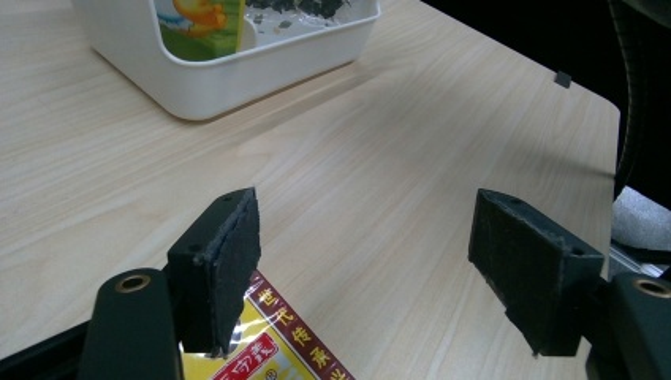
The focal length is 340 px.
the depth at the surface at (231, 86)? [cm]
22.9 centimetres.
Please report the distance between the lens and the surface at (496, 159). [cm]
30.7 centimetres.
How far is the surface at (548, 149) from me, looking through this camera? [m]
0.343 metres.
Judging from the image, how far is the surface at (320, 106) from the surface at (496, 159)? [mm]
163 millimetres.
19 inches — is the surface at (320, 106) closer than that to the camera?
Yes.
